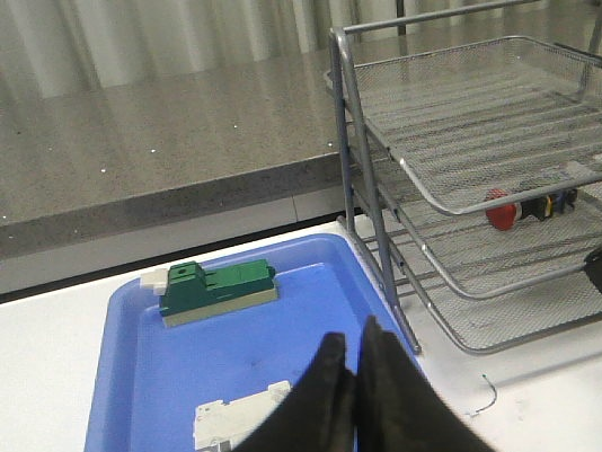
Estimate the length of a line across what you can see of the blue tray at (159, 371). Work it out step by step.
Actual span ~ 30.5 cm
Opposite edges: (87, 433), (349, 249)
Span in the image = sqrt((349 - 87)**2 + (433 - 249)**2) = 320 px
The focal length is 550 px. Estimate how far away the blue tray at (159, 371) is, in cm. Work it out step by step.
Depth = focal length * actual span / span in the image = 550 * 30.5 / 320 = 52.4 cm
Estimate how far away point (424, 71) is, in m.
0.693
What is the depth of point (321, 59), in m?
1.187
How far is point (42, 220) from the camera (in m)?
0.636
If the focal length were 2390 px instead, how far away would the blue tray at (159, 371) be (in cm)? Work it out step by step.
Depth = focal length * actual span / span in the image = 2390 * 30.5 / 320 = 227.8 cm
